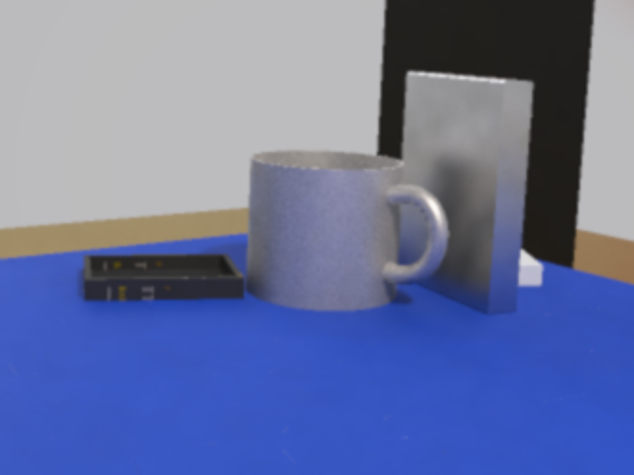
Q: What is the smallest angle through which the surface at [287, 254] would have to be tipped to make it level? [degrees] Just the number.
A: 90
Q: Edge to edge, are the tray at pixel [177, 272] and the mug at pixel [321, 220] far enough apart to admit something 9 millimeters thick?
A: No
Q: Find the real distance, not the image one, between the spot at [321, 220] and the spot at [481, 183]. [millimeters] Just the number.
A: 86
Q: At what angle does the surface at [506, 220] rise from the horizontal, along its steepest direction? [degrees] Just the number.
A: 90
